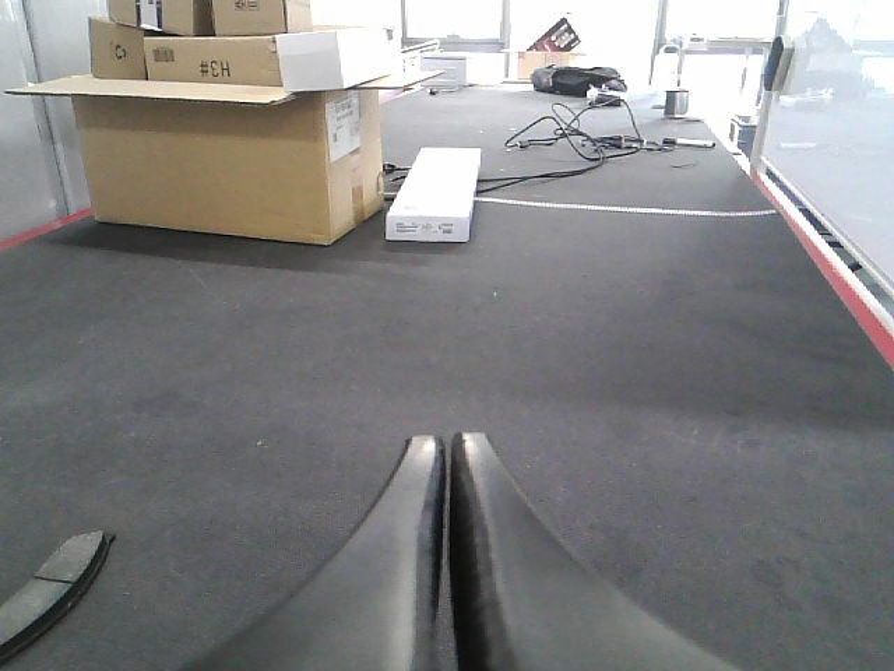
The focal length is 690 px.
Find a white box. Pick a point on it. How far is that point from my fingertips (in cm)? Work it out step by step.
Where the fingertips would meet: at (447, 485), depth ≈ 12.0 cm
White box: at (429, 210), depth ≈ 116.0 cm
Ahead = object depth − fingertip depth = 116.0 − 12.0 = 104.0 cm
Right of the fingertips ≈ -3.0 cm
Down from the fingertips ≈ -20.1 cm
Straight-line distance = √(ahead² + right² + down²) = √(104.0² + (-3.0)² + (-20.1)²) = 106.0 cm
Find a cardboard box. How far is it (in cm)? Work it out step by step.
Pixel: (116, 45)
Edge pixels: (91, 48), (143, 48)
Span in pixels = 143 − 91 = 52 px
True span ≈ 8.6 cm
Depth = focal length × true span ÷ span in pixels = 690 × 8.6 ÷ 52 = 114.1 cm
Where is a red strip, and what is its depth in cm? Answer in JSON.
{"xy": [824, 257], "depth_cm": 107.3}
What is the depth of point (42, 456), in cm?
60.9
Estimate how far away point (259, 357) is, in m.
0.78
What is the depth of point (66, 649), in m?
0.43
